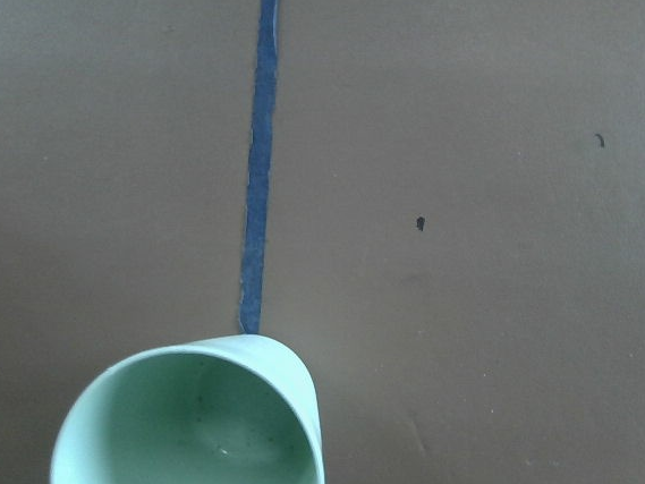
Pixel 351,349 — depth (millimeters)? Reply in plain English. Pixel 351,349 appears at a camera distance of 228 millimeters.
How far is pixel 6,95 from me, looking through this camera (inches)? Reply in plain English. The camera is separated from pixel 6,95 by 9.6 inches.
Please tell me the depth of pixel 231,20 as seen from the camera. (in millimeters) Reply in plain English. The depth of pixel 231,20 is 237 millimeters.
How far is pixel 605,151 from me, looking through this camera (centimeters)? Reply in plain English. Pixel 605,151 has a depth from the camera of 22.1 centimeters.
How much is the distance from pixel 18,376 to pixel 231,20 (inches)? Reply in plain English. The real-world distance between pixel 18,376 and pixel 231,20 is approximately 7.4 inches.
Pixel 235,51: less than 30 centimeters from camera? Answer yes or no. yes
